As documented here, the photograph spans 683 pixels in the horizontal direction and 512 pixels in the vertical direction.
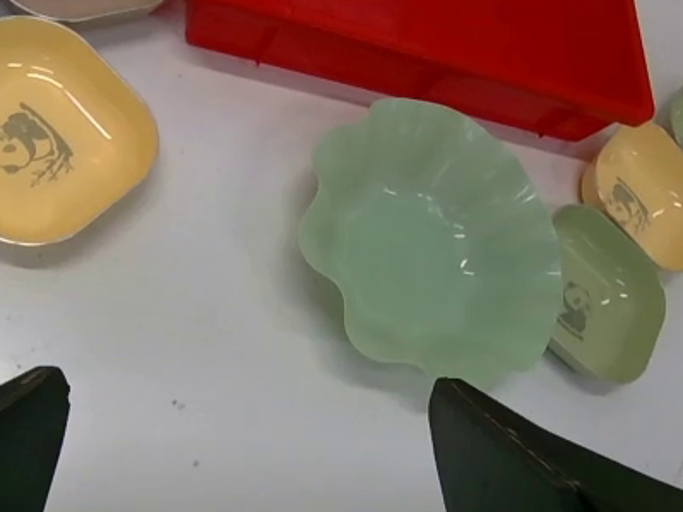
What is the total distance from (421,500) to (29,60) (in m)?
0.417

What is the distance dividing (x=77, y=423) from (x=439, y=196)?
34.1 cm

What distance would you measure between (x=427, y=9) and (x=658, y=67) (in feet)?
1.049

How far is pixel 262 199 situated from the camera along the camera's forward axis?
20.15 inches

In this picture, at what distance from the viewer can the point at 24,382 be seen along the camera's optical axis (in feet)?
0.406

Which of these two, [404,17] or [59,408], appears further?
[404,17]

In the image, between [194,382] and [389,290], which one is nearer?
[194,382]

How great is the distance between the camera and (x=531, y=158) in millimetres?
666

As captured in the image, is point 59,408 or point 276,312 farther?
point 276,312

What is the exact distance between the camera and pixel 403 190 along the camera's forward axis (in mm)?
574

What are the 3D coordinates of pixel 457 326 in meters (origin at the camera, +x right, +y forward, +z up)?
(0.093, 0.551, -0.057)

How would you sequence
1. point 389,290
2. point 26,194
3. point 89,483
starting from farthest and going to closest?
point 389,290
point 26,194
point 89,483

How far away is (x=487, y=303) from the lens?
1.824ft

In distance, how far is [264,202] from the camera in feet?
1.678

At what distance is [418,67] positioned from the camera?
55.4 centimetres

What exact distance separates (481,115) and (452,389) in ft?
1.780

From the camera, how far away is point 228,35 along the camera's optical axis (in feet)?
1.674

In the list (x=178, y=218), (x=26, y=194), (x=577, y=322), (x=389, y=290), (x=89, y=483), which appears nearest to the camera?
(x=89, y=483)

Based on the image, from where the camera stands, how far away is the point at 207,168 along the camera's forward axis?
1.635 feet

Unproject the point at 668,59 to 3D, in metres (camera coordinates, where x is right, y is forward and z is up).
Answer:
(0.375, 0.833, 0.225)

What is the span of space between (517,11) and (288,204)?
36.5cm

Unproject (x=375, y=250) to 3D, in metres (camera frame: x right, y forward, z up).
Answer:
(0.026, 0.545, 0.004)

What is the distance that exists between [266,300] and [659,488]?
40.9 centimetres
